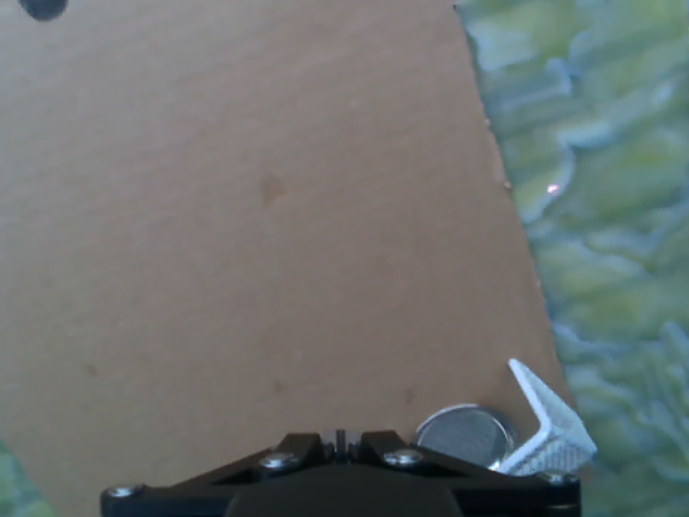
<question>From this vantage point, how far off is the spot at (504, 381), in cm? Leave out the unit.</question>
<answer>36.1</answer>
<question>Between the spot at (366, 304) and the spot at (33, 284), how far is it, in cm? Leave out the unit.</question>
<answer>15.9</answer>
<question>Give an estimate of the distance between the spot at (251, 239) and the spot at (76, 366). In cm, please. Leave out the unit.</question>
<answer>11.3</answer>
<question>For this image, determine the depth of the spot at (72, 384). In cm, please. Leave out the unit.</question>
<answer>34.7</answer>
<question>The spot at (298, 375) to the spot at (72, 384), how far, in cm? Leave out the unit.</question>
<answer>11.4</answer>
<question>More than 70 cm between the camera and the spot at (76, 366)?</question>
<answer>no</answer>
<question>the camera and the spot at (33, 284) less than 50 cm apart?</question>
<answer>yes</answer>
